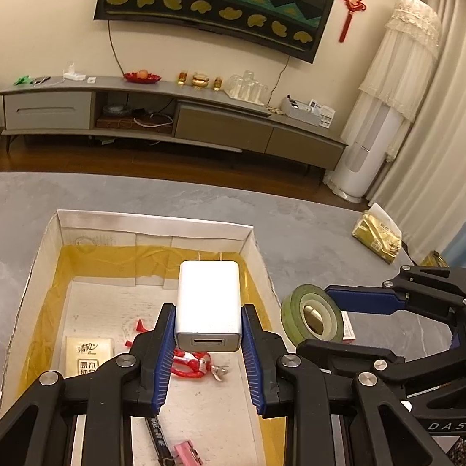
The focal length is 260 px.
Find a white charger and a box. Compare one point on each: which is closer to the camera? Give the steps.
White charger: pixel (209, 304), depth ≈ 11.4 cm
Box: pixel (157, 222), depth ≈ 26.7 cm
Compare the depths: 11.4 < 26.7
Closer: white charger
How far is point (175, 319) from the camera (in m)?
0.112
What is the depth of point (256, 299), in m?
0.273
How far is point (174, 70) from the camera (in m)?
1.396
